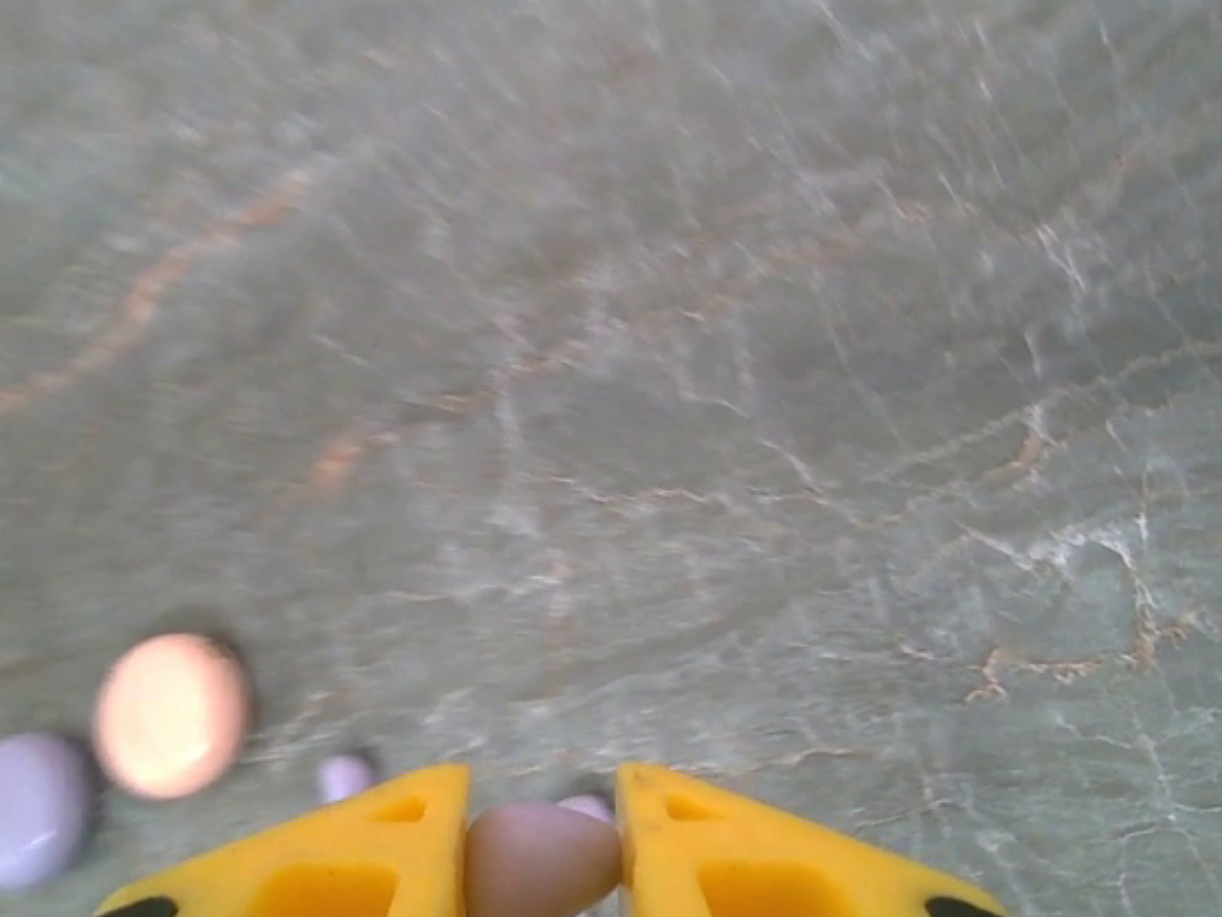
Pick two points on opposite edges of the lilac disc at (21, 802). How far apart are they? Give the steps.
Real span ≈ 4.8 cm
Edges: (21, 735), (21, 887)
Span in the image = 887 − 735 = 152 px
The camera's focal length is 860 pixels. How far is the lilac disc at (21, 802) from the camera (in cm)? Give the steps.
Depth = focal length × real span / span in the image = 860 × 4.8 / 152 = 27.2 cm
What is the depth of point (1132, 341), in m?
0.194
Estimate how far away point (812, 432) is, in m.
0.218
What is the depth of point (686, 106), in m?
0.246
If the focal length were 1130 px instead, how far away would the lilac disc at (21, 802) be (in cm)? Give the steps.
Depth = focal length × real span / span in the image = 1130 × 4.8 / 152 = 35.7 cm
